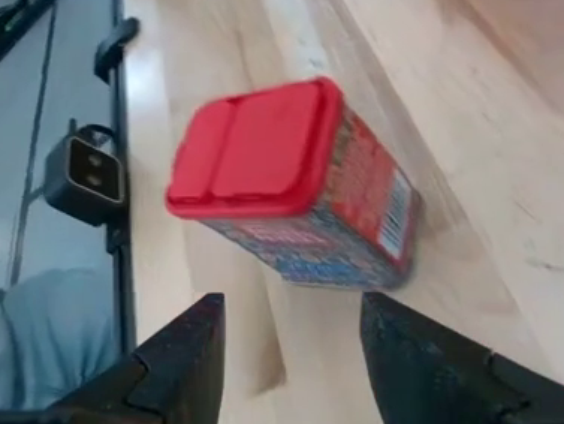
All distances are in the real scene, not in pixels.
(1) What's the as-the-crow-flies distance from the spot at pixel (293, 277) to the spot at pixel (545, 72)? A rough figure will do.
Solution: 0.13 metres
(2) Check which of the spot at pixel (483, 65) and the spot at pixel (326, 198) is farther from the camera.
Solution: the spot at pixel (483, 65)
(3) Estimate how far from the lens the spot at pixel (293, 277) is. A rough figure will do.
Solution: 0.22 metres
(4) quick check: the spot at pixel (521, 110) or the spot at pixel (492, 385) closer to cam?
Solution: the spot at pixel (492, 385)
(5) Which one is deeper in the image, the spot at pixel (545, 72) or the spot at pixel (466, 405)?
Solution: the spot at pixel (545, 72)
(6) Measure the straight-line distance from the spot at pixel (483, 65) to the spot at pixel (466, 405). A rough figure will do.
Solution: 0.19 metres
